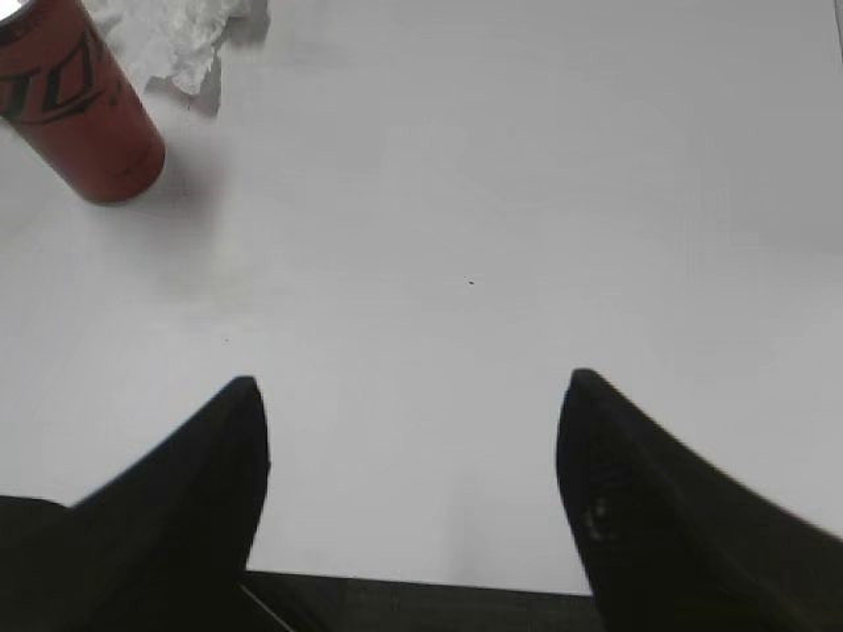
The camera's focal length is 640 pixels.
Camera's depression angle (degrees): 73
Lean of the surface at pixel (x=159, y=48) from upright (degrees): 63
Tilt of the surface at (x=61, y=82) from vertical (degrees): 2
